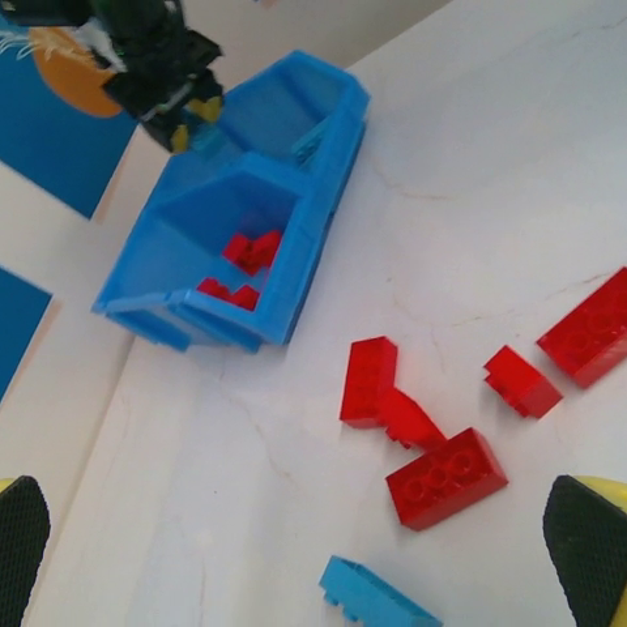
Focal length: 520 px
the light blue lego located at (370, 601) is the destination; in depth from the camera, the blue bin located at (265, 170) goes closer
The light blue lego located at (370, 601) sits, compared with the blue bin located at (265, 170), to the right in the photo.
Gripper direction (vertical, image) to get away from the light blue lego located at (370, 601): up.
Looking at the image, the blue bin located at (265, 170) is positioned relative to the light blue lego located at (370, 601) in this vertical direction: up.
